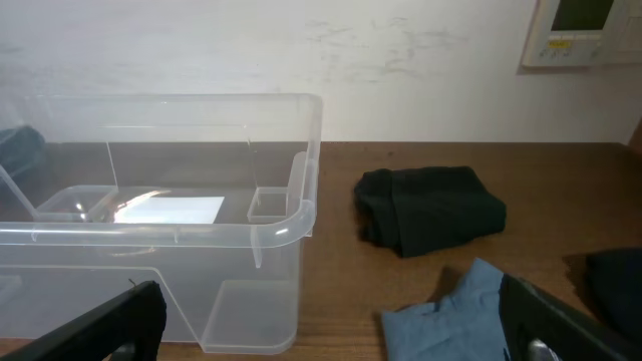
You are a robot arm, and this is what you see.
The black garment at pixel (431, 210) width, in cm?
16.8 centimeters
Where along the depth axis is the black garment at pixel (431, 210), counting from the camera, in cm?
35.4 centimeters
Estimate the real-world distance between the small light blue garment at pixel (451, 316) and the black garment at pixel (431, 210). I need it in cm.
12.8 centimeters
